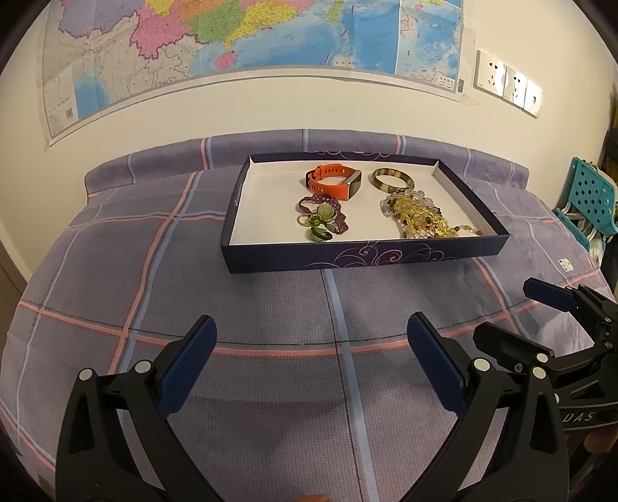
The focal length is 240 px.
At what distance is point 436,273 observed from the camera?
0.652 feet

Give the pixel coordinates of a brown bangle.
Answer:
[393,179]

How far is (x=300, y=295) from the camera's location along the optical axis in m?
0.18

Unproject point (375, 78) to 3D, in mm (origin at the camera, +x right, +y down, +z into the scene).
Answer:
(106, -282, 307)

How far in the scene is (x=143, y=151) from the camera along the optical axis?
1.100ft

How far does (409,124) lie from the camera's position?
0.36 metres

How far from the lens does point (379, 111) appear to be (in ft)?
1.14

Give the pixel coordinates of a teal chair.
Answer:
(586, 204)

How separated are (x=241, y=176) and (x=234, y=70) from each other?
0.656 feet

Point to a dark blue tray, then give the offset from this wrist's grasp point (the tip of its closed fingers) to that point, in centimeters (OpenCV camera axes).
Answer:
(363, 256), offset (4.4, -2.9, 6.3)

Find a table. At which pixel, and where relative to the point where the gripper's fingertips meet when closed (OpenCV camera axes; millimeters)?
[115, 270], offset (-200, -13, 52)

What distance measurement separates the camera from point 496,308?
16.6cm

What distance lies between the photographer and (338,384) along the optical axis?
5.16 inches

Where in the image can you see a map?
(231,39)

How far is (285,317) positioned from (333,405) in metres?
0.07

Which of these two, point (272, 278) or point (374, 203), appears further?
point (374, 203)

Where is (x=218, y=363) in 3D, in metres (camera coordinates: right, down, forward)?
(-0.061, 0.076, 0.136)

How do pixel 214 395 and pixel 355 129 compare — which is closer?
pixel 214 395

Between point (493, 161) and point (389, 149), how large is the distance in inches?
10.75

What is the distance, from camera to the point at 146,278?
0.18 metres

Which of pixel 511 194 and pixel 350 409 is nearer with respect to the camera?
pixel 350 409

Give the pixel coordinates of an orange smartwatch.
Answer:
[333, 181]

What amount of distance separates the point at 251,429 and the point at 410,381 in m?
0.10
